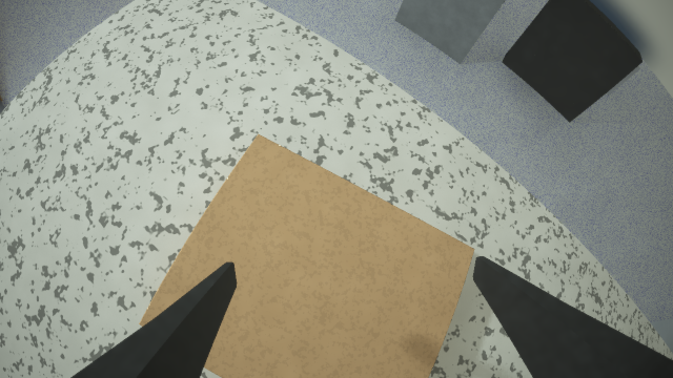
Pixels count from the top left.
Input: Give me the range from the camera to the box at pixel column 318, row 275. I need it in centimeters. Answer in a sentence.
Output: From where the picture was taken, the box at pixel column 318, row 275 is about 19.7 cm away.
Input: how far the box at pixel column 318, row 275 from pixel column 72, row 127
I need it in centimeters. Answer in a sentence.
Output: The straight-line distance between the box at pixel column 318, row 275 and pixel column 72, row 127 is 26.9 cm.
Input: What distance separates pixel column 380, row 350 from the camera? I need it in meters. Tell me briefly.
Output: Pixel column 380, row 350 is at a depth of 0.185 m.
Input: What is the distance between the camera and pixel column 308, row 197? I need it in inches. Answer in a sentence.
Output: Seen from the camera, pixel column 308, row 197 lies at a depth of 8.5 in.
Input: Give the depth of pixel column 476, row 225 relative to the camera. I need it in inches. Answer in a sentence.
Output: From the lens, pixel column 476, row 225 is about 10.5 in away.
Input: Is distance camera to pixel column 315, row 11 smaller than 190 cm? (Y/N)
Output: Y.
